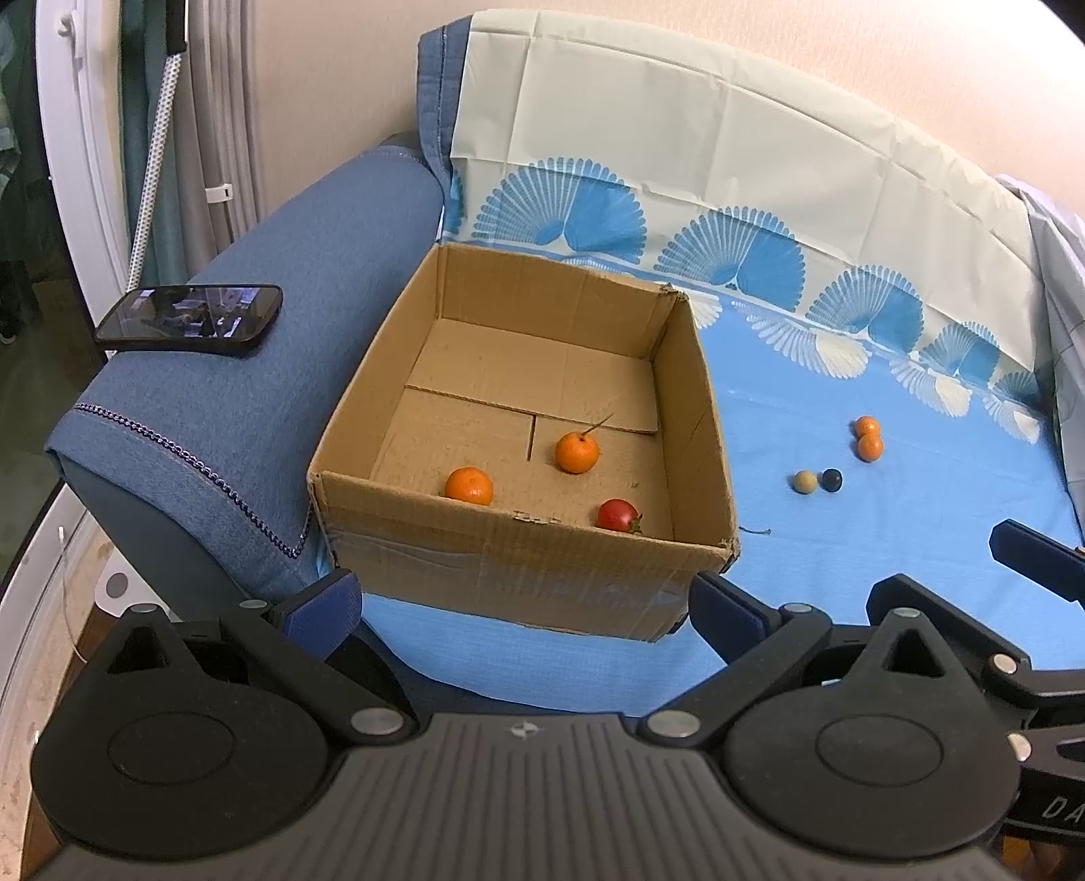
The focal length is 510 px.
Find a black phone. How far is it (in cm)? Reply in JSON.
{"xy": [220, 319], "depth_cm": 31.3}
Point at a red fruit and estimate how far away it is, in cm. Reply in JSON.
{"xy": [616, 515], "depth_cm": 39.9}
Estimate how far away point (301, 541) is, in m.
0.35
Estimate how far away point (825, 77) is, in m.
0.60
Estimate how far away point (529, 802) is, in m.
0.05
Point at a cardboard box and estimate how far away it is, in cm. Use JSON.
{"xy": [499, 353], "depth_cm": 55.2}
